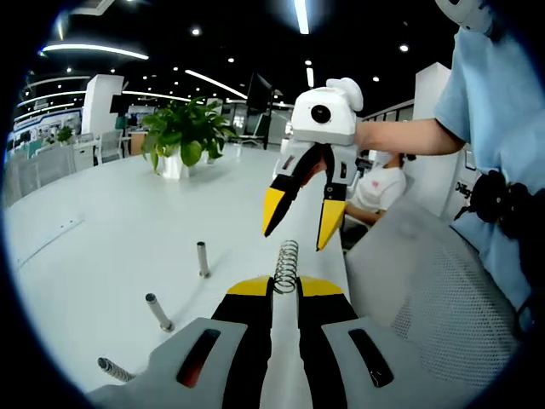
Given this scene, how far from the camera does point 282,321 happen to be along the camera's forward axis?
0.183 m

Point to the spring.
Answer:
(287, 267)

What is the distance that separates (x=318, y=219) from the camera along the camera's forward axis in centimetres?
47.2

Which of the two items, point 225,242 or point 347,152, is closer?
point 347,152

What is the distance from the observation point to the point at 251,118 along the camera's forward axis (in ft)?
17.936

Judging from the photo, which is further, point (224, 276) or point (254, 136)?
point (254, 136)

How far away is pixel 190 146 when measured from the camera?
51.4 centimetres

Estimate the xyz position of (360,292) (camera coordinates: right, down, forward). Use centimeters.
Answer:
(12.7, 14.7, 23.5)

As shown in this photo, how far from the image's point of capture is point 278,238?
36.2 centimetres

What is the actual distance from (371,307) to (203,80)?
20.703 ft

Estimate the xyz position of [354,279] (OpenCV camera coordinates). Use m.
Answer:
(0.126, 0.137, 0.264)

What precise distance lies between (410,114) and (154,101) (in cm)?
743.1

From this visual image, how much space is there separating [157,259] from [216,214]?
0.195 m

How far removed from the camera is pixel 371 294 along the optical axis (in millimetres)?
218

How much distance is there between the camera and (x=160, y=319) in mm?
123

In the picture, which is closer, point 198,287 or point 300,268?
point 198,287

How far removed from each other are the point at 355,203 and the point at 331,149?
35.80 inches

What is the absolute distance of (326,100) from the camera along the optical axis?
0.169m
